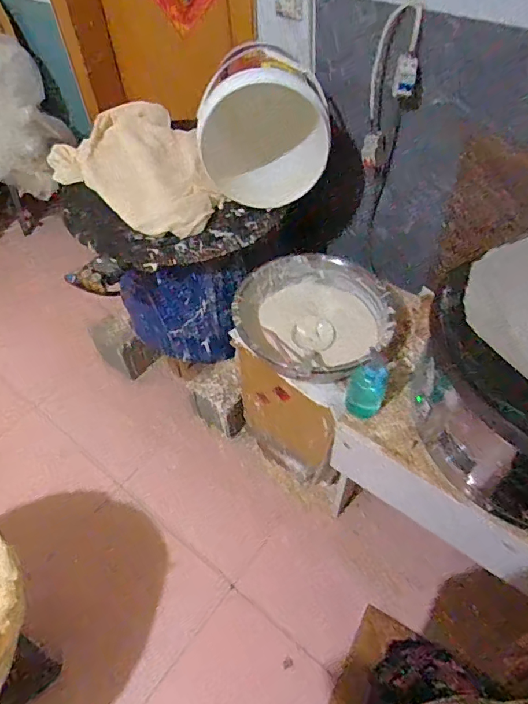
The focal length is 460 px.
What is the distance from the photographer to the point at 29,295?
2481mm

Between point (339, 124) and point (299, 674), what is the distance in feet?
4.757

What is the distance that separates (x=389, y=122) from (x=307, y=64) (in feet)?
0.897

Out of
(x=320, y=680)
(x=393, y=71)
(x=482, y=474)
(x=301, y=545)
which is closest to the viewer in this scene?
(x=482, y=474)

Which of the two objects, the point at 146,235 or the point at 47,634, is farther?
the point at 47,634

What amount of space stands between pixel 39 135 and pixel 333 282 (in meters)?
1.418

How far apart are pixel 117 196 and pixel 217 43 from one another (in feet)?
2.547

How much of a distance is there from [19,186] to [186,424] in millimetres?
1314

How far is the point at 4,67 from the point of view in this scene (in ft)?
6.026

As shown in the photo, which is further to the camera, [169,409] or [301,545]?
[169,409]

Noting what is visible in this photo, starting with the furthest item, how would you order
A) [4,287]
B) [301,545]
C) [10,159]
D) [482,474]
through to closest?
1. [4,287]
2. [10,159]
3. [301,545]
4. [482,474]

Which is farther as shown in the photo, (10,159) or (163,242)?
(10,159)

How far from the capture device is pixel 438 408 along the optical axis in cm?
87.8

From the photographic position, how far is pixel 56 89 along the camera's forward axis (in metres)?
1.985

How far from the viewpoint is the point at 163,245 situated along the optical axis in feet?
3.678

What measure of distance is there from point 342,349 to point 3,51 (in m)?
1.832

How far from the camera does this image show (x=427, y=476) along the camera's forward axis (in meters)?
0.956

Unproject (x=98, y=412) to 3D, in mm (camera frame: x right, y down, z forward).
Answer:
(-604, 218, 1715)

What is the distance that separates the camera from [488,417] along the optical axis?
75.1cm

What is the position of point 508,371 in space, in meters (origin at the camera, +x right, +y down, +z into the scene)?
(0.386, 0.031, 0.718)

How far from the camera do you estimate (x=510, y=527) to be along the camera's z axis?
2.851 feet

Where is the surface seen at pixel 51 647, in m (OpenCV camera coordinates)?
(-0.564, 0.783, 1.266)

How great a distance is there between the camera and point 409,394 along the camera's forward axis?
1.073 metres
